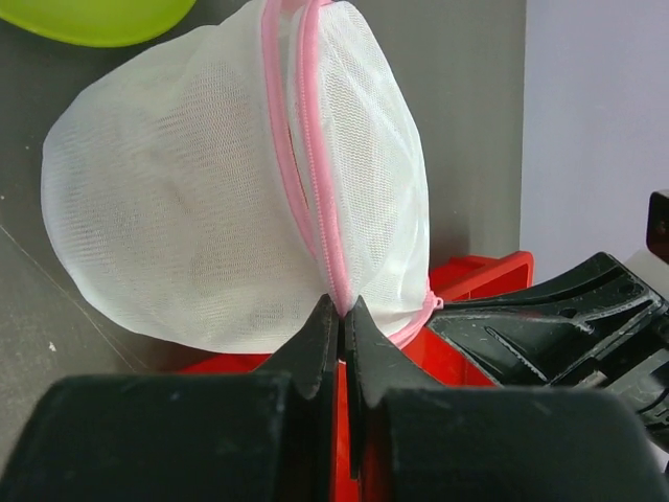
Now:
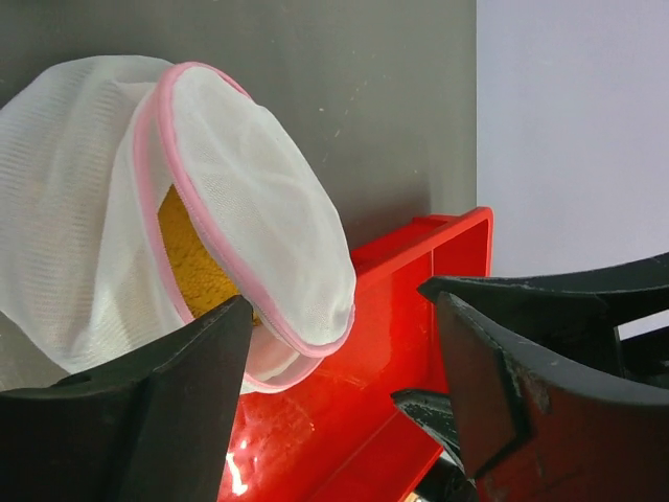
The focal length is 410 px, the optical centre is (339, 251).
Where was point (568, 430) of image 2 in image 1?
on the gripper
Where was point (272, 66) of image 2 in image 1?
hidden
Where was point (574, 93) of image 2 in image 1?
[626, 140]
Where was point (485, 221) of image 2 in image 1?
[525, 265]
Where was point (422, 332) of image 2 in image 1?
[455, 373]
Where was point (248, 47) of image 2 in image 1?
hidden
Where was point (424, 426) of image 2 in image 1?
moved
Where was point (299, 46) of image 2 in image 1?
hidden
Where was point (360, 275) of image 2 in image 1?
hidden
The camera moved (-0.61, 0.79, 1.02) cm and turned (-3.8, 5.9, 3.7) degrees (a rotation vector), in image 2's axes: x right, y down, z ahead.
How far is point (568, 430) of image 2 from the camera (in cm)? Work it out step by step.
Same point in image 1: it moves with the camera, so can't triangulate
Depth by eye ≈ 6.1 cm
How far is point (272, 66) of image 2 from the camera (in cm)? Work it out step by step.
Same point in image 1: hidden, so can't triangulate
Depth by eye ≈ 31.4 cm
